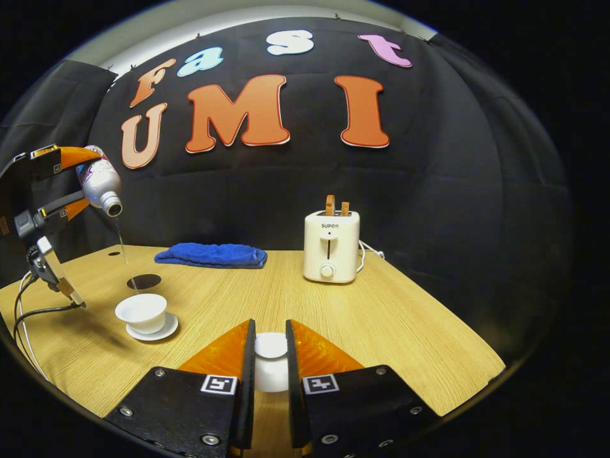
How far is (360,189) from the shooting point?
0.56 m

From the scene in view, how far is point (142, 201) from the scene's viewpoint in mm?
558

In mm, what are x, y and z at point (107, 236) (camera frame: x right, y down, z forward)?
(-762, 10, 545)

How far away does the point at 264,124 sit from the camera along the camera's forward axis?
19.90 inches

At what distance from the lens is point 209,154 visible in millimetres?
525

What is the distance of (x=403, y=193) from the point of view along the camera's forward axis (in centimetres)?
55.9

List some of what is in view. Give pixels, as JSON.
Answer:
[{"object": "bench", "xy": [368, 324]}, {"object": "water bottle", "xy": [100, 185]}, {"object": "dark round coaster", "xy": [143, 280]}, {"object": "folded blue cloth", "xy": [213, 256]}, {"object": "white teacup lid", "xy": [271, 360]}, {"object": "cream toaster", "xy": [330, 247]}]

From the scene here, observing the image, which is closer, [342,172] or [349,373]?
[349,373]

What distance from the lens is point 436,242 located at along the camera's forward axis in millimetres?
594

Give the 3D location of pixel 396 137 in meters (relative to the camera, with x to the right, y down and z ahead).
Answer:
(0.278, -0.301, 0.518)

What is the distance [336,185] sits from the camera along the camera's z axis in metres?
0.56

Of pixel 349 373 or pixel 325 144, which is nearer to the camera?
pixel 349 373

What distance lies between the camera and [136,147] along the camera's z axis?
1.657 feet

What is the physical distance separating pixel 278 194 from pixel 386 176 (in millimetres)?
309

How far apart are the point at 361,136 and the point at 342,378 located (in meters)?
0.59

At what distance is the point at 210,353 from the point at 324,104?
63.8cm

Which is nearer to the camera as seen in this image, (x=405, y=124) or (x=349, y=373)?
(x=349, y=373)
